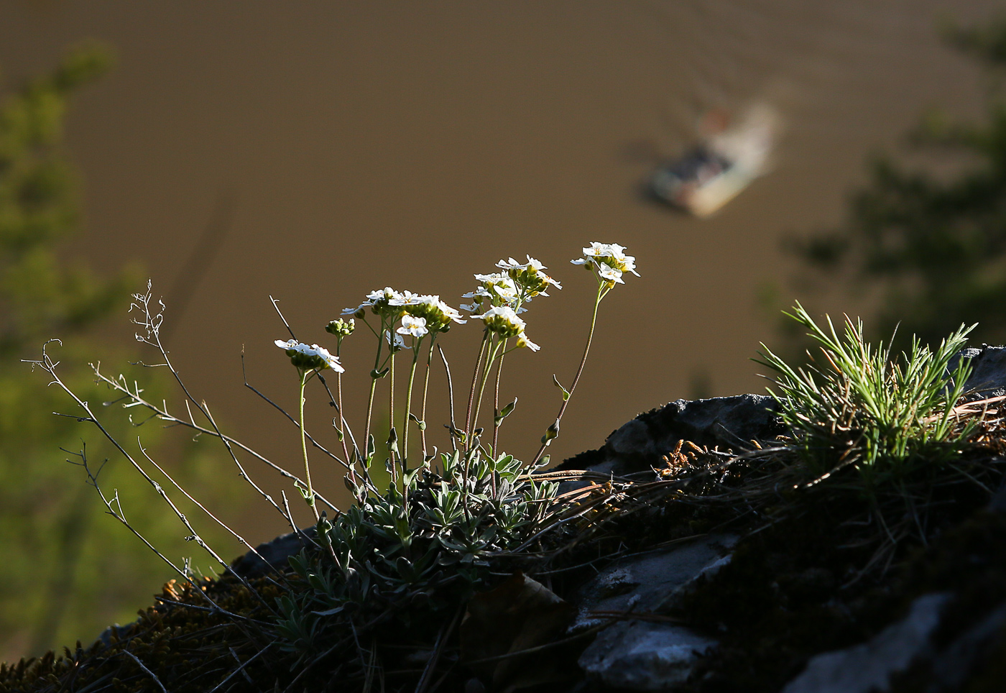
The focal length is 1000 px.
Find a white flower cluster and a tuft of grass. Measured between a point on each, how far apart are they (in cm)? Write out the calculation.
White flower cluster: at (409, 311), depth ≈ 42.4 cm
Tuft of grass: at (870, 400), depth ≈ 38.0 cm
Difference across the image ≈ 18.2 cm
Depth difference = 42.4 − 38.0 = 4.4 cm
Straight-line distance = √(difference across the image² + depth difference²) = √(18.2² + 4.4²) = 18.7 cm
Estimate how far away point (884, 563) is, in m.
0.345
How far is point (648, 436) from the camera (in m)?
0.529
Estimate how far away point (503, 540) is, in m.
0.432
